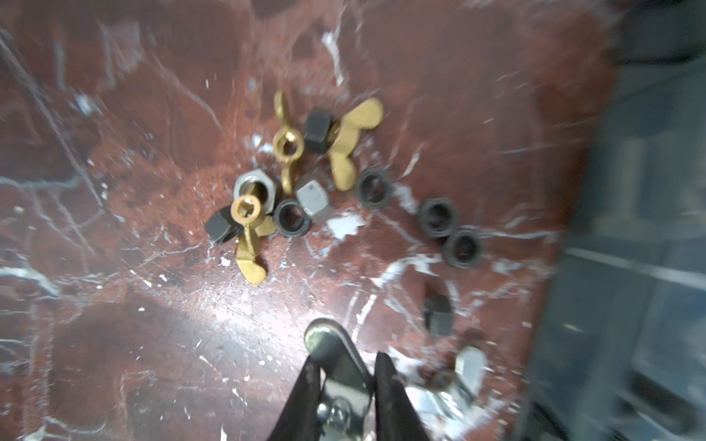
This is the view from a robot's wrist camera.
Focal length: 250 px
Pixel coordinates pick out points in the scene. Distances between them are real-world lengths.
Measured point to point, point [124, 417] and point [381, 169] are 23.2cm apart.
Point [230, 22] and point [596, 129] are 21.7cm apart.
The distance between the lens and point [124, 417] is 16.9cm.
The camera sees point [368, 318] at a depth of 15.6cm.
